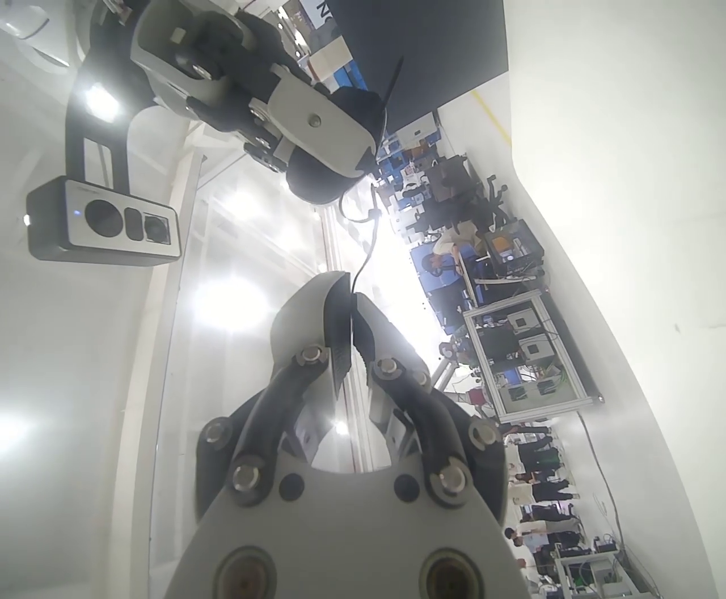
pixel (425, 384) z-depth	0.08 metres.
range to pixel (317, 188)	0.13 metres.
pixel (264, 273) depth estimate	5.41 metres.
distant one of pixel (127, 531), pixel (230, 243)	Pixel (230, 243).
